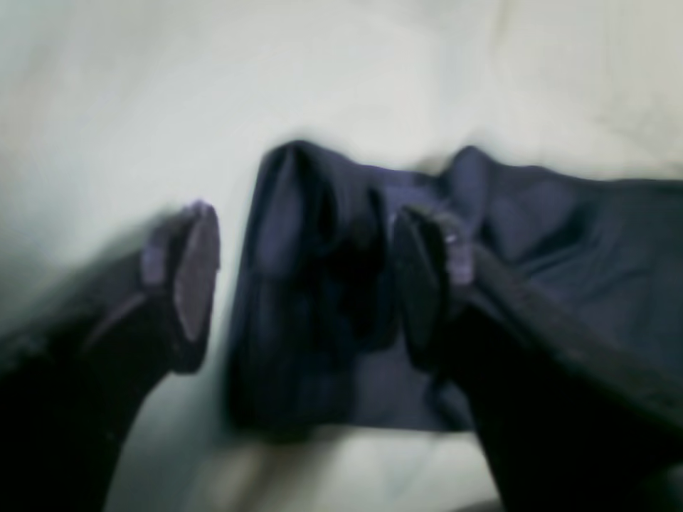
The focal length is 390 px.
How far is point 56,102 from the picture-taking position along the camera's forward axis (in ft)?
0.382

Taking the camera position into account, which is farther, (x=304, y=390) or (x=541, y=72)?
(x=541, y=72)

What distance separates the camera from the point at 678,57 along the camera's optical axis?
1.072ft

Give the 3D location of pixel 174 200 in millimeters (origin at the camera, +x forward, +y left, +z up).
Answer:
(132, 59, 20)

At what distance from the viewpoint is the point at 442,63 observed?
20.0 cm

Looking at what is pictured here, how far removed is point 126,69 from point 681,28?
42.7cm

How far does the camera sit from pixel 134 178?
126 mm

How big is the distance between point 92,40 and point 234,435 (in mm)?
144

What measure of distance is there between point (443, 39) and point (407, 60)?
29 millimetres

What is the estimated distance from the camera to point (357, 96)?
174 mm

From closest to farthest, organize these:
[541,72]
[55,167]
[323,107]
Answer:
[55,167] → [323,107] → [541,72]

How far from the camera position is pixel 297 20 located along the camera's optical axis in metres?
0.162

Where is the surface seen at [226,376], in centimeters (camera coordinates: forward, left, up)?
(13.1, 4.0, -4.2)

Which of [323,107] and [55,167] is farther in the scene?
[323,107]

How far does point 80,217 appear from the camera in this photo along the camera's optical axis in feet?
0.385

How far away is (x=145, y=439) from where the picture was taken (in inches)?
4.79

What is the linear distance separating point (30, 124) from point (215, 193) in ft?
0.195

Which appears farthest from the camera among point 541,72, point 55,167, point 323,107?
point 541,72

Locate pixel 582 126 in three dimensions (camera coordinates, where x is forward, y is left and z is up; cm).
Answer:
(25.2, -14.9, 8.1)

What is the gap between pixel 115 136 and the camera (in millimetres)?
124

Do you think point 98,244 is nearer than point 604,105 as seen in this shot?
Yes

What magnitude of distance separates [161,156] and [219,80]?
0.038 metres

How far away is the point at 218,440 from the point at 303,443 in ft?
0.104
